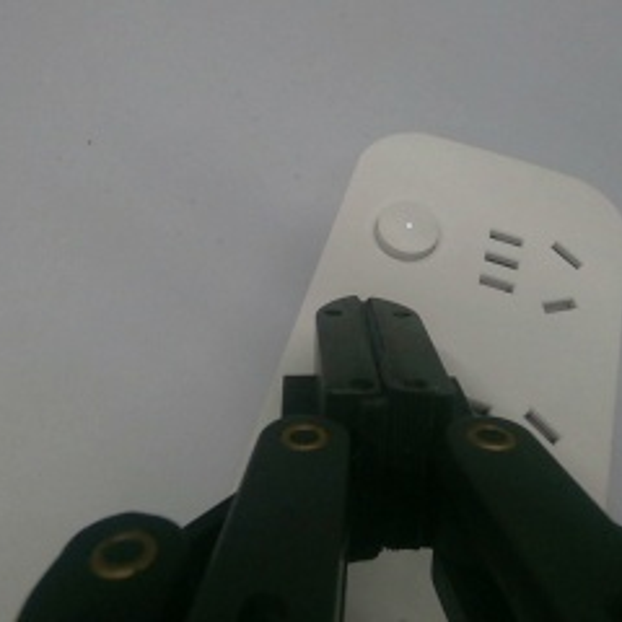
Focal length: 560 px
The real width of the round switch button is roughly 1.4 cm.
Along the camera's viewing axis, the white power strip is 11.6 cm out.
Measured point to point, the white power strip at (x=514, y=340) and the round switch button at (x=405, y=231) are 3.3 cm apart.
